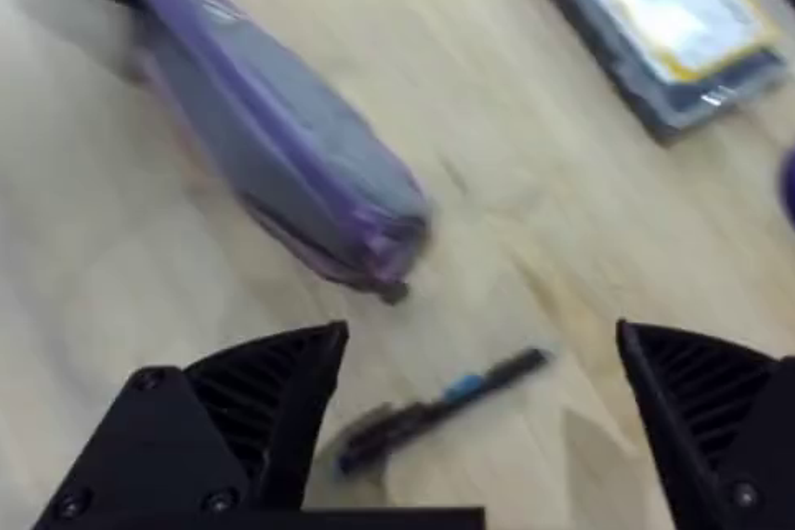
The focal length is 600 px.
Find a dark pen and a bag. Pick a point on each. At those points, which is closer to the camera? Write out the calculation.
Dark pen: at (437, 410), depth: about 33.4 cm
Bag: at (274, 134), depth: about 27.7 cm
Comparison: 27.7 < 33.4
Closer: bag
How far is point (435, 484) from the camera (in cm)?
32.7
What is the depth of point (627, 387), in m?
0.358
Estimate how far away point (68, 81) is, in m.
0.367
